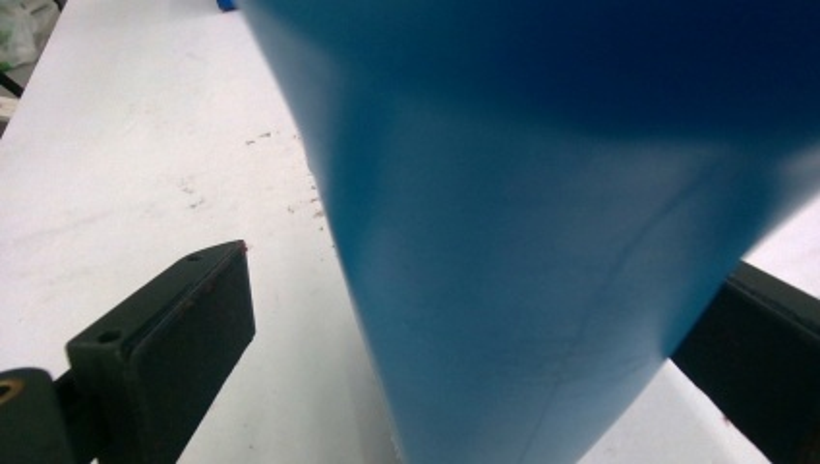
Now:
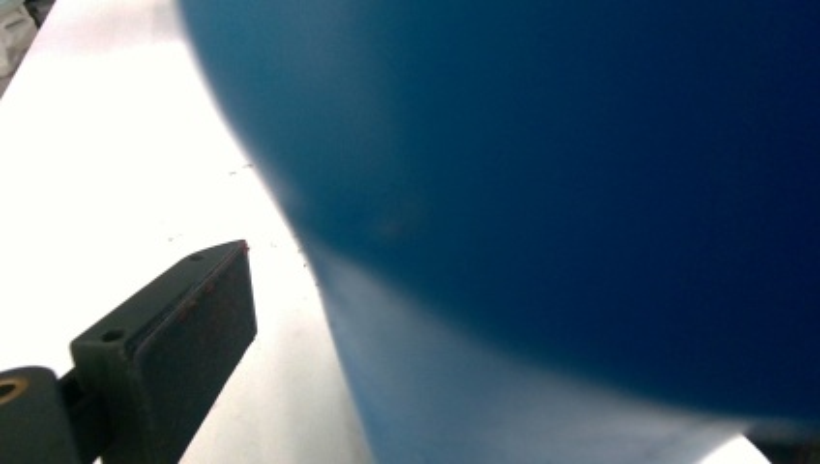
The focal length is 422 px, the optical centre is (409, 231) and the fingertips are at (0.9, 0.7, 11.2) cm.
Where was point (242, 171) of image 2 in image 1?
[259, 139]
